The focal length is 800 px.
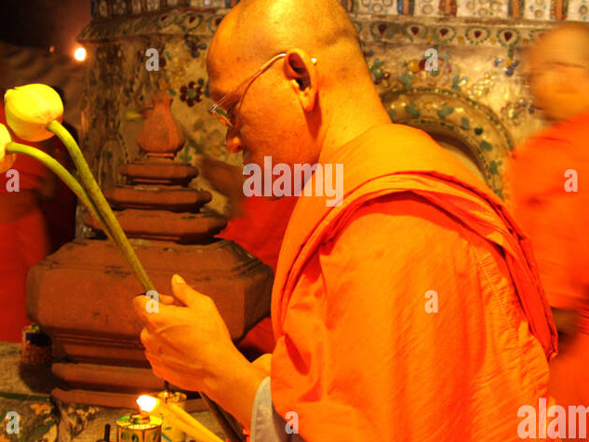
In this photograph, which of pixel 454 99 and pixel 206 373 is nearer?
pixel 206 373

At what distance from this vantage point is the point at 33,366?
267 centimetres

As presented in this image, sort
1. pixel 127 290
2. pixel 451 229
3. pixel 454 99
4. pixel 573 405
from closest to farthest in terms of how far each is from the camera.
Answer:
pixel 451 229, pixel 127 290, pixel 573 405, pixel 454 99

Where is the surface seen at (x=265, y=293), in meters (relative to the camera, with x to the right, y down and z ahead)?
(-0.09, 0.22, 2.39)

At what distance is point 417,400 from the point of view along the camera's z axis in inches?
43.8

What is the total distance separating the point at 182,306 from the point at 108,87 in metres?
3.61

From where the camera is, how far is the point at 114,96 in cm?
471

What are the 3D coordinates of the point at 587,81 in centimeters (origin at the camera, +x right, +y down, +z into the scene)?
(104, -50, 286)

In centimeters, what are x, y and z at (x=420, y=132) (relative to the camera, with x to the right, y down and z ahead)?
(23, -16, 146)

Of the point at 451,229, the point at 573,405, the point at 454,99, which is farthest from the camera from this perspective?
the point at 454,99

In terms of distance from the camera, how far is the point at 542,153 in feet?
9.20

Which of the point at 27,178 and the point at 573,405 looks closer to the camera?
the point at 573,405

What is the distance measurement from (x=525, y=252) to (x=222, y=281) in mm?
1049

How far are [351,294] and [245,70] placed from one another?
18.9 inches

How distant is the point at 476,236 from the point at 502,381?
0.22 meters

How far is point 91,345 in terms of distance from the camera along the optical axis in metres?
2.32

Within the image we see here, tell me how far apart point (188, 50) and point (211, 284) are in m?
2.44

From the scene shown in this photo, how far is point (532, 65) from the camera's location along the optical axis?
9.76 feet

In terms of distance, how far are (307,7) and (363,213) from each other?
0.42 m

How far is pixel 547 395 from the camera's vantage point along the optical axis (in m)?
1.28

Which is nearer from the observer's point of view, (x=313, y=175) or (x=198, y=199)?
(x=313, y=175)

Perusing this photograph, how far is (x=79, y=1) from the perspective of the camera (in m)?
12.7

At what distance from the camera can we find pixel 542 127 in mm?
4122
